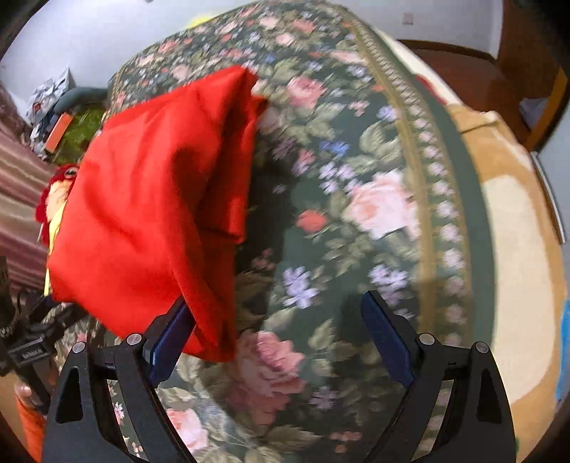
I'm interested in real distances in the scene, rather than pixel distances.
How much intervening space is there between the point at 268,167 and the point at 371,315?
146mm

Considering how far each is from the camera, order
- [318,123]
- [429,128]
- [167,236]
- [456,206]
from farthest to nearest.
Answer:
1. [318,123]
2. [429,128]
3. [456,206]
4. [167,236]

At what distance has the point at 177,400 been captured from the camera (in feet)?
0.333

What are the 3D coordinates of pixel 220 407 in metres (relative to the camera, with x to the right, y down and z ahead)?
(-0.035, 0.103, 0.098)

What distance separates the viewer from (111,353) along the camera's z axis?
55 mm

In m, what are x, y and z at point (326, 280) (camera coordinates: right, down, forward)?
(0.031, 0.029, 0.137)

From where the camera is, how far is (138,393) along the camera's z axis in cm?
4.0

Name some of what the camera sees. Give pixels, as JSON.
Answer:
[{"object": "tan blanket", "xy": [513, 221]}, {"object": "garment", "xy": [150, 207]}]

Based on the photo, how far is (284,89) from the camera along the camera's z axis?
217 millimetres

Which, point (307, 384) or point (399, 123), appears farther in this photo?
point (399, 123)

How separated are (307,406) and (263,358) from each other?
4.0 centimetres

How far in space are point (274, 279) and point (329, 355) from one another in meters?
0.061

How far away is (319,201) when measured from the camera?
16.6 centimetres

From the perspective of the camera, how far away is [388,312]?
0.085 metres

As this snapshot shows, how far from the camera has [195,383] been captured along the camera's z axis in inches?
4.28

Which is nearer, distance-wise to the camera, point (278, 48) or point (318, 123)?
point (318, 123)

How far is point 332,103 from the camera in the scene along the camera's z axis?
199 millimetres

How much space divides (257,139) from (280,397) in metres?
0.212
